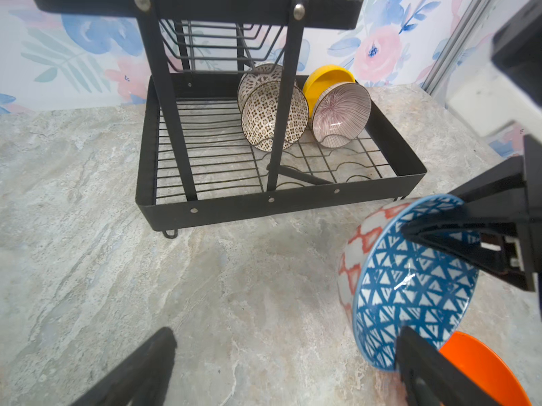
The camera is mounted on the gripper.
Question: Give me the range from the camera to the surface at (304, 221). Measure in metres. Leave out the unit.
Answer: 0.355

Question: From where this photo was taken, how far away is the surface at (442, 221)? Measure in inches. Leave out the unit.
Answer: 5.8

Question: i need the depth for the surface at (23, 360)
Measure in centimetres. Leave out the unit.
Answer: 23.4

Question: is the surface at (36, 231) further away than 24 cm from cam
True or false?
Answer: True.

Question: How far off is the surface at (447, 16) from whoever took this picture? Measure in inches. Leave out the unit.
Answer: 22.0

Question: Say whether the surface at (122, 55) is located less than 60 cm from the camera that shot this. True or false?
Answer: True.

